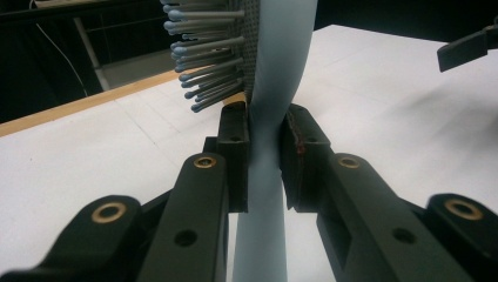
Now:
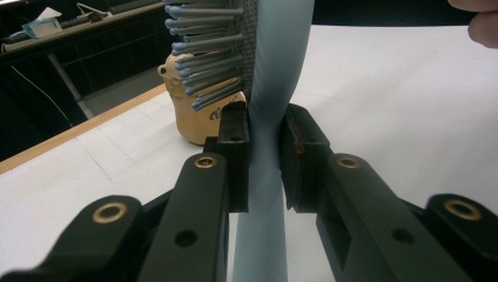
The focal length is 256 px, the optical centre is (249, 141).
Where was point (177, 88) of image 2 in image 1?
hidden
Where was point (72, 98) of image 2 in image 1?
[90, 64]
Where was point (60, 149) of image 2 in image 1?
[99, 109]
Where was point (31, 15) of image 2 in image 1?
out of view
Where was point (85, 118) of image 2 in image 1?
[100, 87]
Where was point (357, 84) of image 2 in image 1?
[401, 87]
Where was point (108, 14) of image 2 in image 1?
out of view
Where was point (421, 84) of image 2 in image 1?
[467, 96]
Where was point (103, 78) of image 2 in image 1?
[123, 50]
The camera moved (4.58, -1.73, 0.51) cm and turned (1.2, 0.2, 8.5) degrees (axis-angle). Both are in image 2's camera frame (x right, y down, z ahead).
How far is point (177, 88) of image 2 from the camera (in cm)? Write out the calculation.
Match in image 1: hidden, so can't triangulate
Depth by eye ≈ 24.7 cm
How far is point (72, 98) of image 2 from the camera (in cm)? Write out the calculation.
Match in image 1: (90, 64)
Lens distortion: small
Corrected for the turn = (90, 64) rotated by (-1.2, -0.2, -8.5) degrees = (80, 94)
Disparity in x = 80 − 72 = 8 px, too small to triangulate
Depth by eye ≈ 141.7 cm
